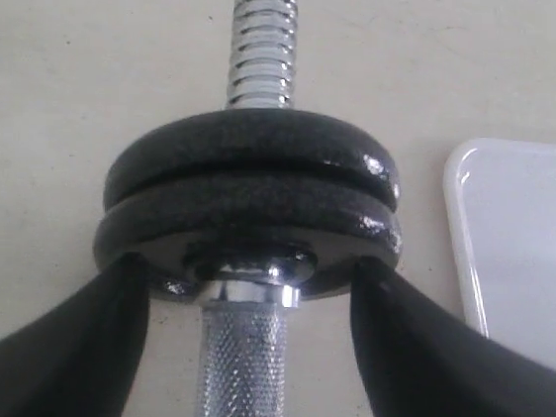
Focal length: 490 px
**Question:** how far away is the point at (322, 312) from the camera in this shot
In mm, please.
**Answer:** Estimated at 211 millimetres.

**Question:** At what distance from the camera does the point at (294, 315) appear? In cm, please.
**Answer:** That's 20.6 centimetres.

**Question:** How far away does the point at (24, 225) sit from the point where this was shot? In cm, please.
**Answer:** Somewhere near 17.5 centimetres.

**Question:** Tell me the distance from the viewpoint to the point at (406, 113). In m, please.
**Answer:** Estimated at 0.258 metres.

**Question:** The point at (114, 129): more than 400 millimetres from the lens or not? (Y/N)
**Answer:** N.

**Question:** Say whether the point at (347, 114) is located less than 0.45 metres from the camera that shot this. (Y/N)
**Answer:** Y.

